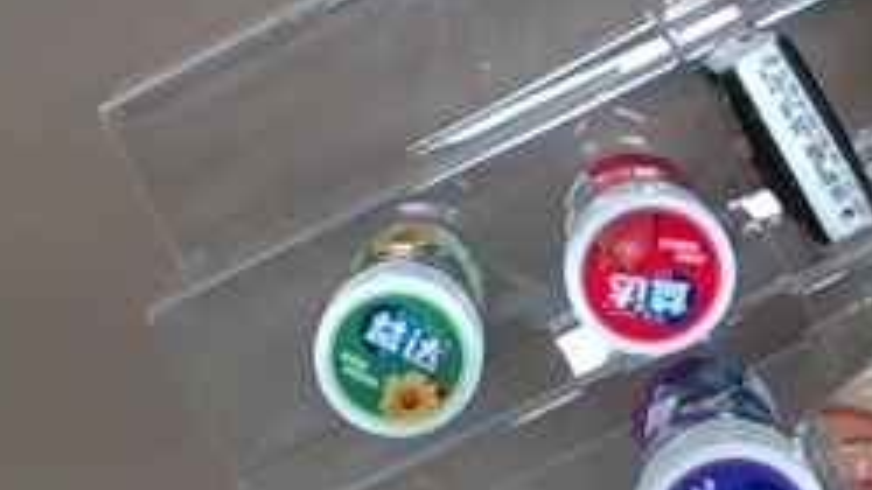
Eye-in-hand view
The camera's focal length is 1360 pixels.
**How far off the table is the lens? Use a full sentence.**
The camera is 59.0 centimetres above the table.

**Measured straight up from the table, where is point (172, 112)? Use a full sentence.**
Relative to the table, the height of point (172, 112) is 0.0 centimetres.

